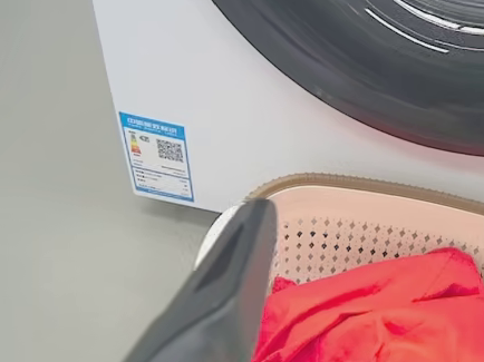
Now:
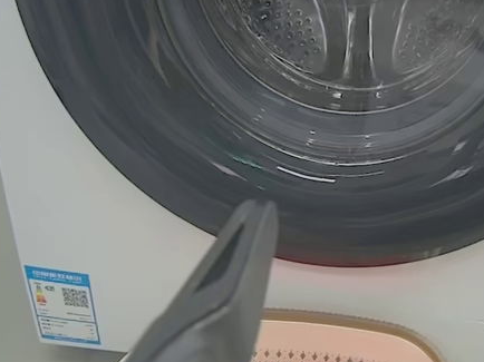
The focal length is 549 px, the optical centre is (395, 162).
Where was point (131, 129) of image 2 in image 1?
out of view
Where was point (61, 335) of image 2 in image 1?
[155, 189]
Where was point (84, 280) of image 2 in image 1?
[179, 132]
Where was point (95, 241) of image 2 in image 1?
[191, 94]
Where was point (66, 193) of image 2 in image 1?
[162, 37]
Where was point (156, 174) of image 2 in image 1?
[262, 19]
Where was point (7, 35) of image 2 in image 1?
out of view
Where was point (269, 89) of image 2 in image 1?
out of view
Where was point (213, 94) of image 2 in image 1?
out of view
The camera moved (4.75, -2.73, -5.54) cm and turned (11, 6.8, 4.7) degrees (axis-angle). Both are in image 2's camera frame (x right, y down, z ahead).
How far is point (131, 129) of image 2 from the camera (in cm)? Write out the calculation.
In image 1: out of view, so can't triangulate
Depth by eye: about 41.9 cm
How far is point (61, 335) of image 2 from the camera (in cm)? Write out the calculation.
In image 1: (155, 189)
Lens distortion: too large to triangulate
Depth by eye: about 56.2 cm
